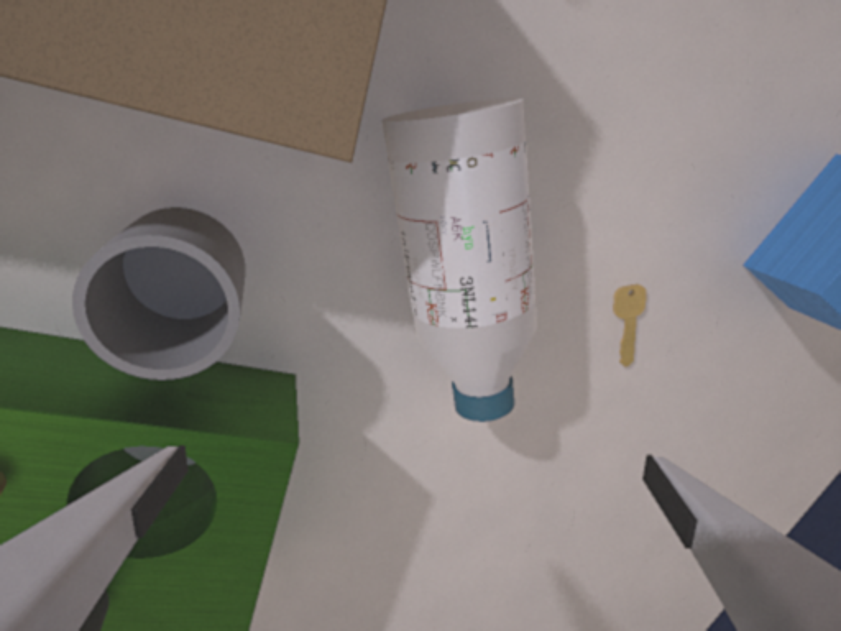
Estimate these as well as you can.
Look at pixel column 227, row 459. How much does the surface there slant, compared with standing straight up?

90°

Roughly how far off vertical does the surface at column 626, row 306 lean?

90°

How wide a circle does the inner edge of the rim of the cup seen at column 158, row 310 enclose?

0.047 meters

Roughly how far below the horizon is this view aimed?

64°

